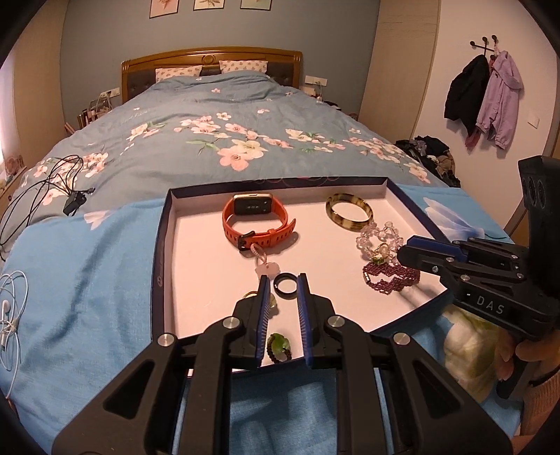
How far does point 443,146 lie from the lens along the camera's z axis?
4.047 feet

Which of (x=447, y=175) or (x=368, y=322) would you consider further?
(x=447, y=175)

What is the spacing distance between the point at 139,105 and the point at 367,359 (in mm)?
1537

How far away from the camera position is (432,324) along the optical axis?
0.15 metres

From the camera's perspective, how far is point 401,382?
4.4cm

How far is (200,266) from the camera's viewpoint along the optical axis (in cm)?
17.8

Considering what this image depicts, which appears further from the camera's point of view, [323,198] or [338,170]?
[338,170]

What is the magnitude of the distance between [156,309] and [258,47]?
227.1 cm

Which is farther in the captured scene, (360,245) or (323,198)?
(323,198)

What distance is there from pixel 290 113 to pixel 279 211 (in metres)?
0.93

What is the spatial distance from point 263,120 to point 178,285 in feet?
2.75

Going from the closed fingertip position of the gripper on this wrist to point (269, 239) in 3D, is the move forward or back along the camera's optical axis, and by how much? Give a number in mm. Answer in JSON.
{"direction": "forward", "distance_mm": 65}

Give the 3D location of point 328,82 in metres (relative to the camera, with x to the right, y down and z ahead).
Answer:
(0.512, -1.587, 1.969)

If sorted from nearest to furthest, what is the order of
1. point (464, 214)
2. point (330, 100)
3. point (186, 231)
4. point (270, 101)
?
point (186, 231)
point (464, 214)
point (270, 101)
point (330, 100)

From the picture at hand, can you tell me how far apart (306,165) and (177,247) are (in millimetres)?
378

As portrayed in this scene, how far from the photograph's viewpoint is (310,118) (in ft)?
3.15

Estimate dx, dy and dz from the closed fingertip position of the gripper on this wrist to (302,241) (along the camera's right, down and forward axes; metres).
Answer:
(0.021, -0.019, 0.085)

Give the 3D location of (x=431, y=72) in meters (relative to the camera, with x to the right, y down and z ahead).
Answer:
(1.291, -1.328, 1.150)

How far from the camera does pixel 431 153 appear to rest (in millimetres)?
1268

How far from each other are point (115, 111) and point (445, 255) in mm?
1592

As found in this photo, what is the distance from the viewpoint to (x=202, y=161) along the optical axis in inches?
16.35

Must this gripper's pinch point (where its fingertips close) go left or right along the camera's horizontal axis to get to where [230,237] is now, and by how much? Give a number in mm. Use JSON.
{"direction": "left", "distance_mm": 48}

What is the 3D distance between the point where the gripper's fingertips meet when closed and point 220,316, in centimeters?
6.0

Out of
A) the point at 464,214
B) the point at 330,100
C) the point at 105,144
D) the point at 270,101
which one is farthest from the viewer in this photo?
the point at 330,100

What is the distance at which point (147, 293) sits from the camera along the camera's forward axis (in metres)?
0.15

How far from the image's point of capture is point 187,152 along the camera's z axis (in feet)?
1.39

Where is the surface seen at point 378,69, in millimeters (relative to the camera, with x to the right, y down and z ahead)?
(1072, -1732, 1744)
